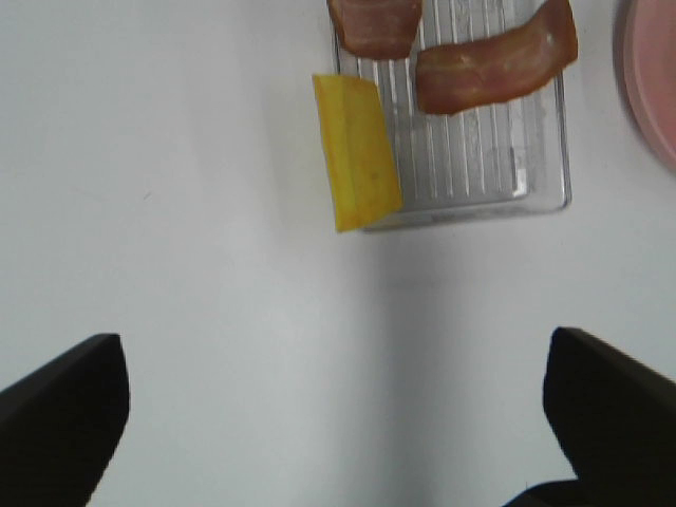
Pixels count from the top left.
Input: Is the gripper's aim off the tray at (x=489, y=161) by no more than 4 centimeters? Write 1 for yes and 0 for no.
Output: 0
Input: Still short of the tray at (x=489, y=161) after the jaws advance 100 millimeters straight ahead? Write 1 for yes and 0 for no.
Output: 1
